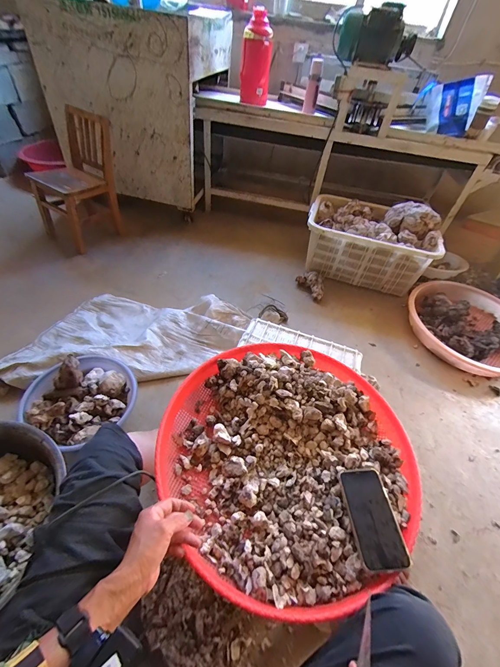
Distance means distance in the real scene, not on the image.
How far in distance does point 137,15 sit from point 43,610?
5.870 feet

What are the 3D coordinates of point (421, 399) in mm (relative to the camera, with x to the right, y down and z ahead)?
(643, 248, 1089)

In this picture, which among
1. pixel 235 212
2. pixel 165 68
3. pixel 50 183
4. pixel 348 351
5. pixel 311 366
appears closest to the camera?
pixel 311 366

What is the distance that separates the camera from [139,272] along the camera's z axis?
1.470m

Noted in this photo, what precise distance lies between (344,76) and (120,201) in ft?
4.100

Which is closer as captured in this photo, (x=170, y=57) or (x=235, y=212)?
(x=170, y=57)

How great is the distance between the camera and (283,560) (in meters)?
0.460

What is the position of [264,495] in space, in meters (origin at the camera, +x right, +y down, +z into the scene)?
(0.028, 0.303, 0.544)

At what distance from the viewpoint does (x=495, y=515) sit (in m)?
0.832

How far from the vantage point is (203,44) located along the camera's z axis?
4.425ft

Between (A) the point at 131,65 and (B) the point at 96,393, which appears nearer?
(B) the point at 96,393

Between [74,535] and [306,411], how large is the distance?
0.431 meters

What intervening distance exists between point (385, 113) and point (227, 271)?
42.61 inches

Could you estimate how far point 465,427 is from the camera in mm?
1021

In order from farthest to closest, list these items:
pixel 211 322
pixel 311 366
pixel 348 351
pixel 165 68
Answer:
pixel 165 68
pixel 211 322
pixel 348 351
pixel 311 366

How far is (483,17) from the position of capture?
5.558ft

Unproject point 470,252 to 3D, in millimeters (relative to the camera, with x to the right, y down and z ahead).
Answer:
(1526, -559, 2007)

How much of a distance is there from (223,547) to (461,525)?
2.399ft

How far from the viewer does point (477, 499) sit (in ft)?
2.812

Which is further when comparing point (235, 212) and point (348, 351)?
point (235, 212)

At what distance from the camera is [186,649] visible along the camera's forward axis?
23.61 inches

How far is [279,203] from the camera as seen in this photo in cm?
186.8

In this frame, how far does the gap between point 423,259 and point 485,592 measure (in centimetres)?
115.9
